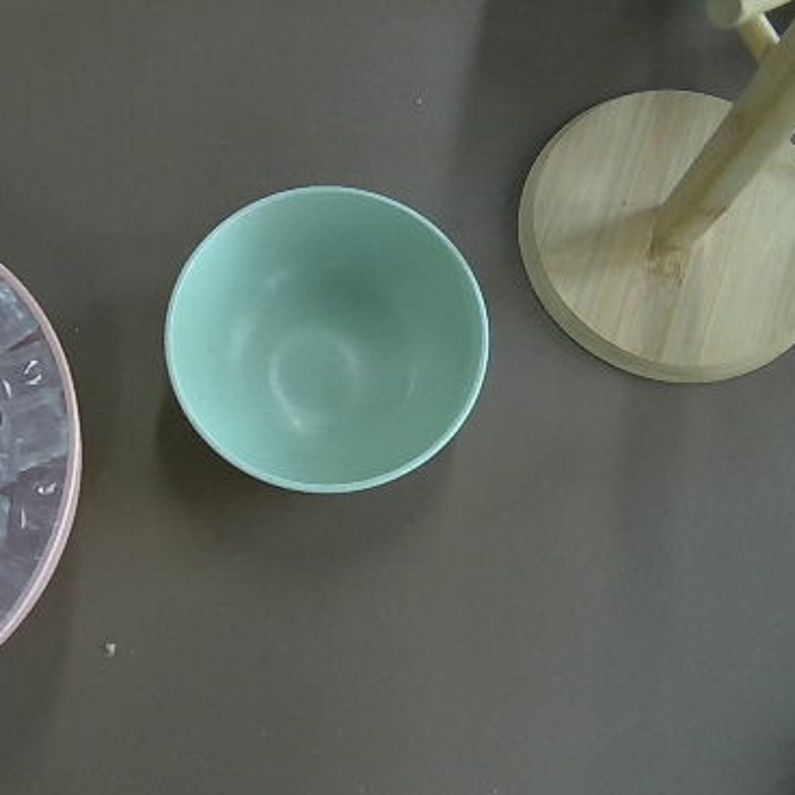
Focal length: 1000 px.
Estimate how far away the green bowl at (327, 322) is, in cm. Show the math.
Real size ~ 13.3 cm
Opposite edges: (167, 339), (487, 339)
Size in pixels = 487 - 167 = 320 px
Depth = focal length * real size / size in pixels = 1000 * 13.3 / 320 = 41.6 cm
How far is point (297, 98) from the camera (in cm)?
51.0
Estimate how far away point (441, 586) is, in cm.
44.1
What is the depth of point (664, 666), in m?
0.432
